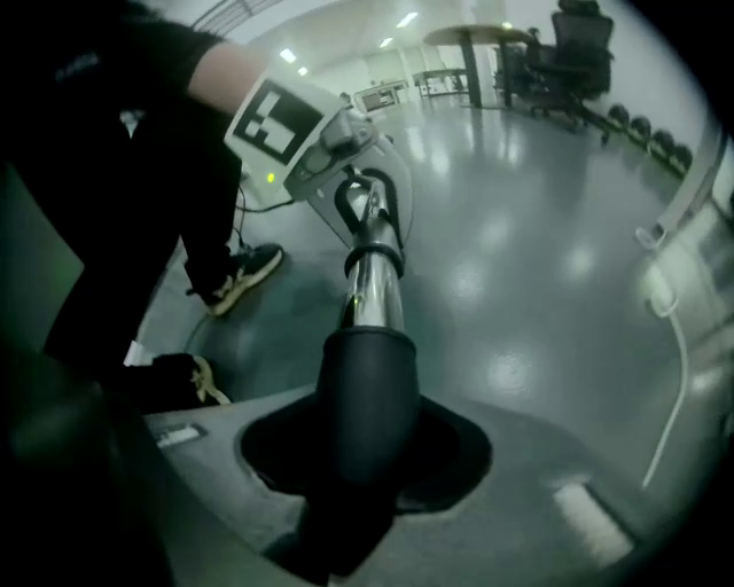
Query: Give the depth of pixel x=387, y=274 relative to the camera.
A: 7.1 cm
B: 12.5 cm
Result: B
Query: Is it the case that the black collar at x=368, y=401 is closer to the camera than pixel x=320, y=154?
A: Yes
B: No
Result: A
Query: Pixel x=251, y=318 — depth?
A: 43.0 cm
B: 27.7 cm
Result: A
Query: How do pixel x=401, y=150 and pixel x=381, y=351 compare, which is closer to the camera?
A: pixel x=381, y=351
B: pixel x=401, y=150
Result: A
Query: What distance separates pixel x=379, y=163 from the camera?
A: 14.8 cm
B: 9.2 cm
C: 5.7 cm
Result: A
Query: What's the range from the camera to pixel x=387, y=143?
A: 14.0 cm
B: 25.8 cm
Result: A
